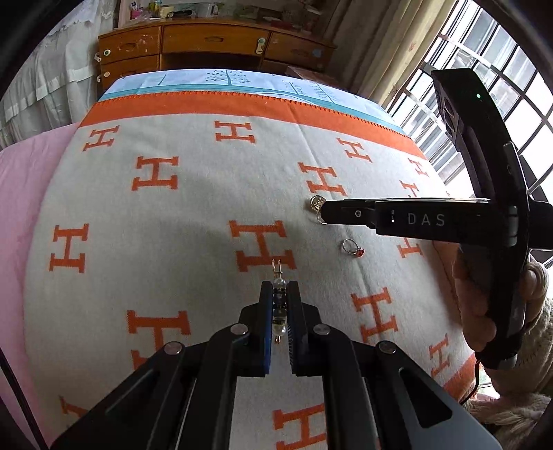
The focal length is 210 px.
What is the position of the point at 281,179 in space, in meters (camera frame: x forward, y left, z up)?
(0.207, -0.007, 0.055)

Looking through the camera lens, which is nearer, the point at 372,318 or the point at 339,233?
the point at 372,318

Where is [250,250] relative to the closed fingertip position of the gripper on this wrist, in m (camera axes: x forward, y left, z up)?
(0.031, 0.019, 0.023)

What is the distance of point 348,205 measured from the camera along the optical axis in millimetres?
151

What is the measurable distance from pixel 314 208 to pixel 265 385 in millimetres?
154

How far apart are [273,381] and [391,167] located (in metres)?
0.33

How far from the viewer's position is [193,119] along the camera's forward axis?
222 mm

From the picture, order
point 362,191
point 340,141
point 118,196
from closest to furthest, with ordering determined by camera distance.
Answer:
point 118,196, point 362,191, point 340,141

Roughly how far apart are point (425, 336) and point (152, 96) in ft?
1.56

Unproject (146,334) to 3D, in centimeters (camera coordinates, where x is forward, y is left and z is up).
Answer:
(11.1, 8.6, -6.6)

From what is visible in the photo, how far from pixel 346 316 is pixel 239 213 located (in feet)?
0.40

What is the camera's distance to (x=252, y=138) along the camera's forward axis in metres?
0.23

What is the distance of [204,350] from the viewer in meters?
0.07

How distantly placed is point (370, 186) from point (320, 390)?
231 mm

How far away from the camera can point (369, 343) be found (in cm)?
14.8

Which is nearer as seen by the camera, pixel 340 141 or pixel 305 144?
pixel 305 144

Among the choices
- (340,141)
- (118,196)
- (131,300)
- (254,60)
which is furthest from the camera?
(254,60)

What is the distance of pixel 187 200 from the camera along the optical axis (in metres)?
0.17

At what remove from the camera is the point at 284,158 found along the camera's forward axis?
224 millimetres

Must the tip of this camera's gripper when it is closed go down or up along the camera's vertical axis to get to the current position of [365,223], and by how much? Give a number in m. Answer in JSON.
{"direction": "up", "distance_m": 0.043}

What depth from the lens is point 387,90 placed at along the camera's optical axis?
1.853 ft

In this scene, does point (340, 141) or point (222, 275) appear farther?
point (340, 141)

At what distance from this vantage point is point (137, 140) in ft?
0.61

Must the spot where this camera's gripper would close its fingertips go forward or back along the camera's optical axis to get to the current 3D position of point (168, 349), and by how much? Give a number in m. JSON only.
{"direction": "back", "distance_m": 0.070}

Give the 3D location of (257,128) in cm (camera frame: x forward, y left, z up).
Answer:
(24.0, 2.2, 13.1)

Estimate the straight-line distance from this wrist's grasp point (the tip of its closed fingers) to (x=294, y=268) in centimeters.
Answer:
3.8

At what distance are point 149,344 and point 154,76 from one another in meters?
0.44
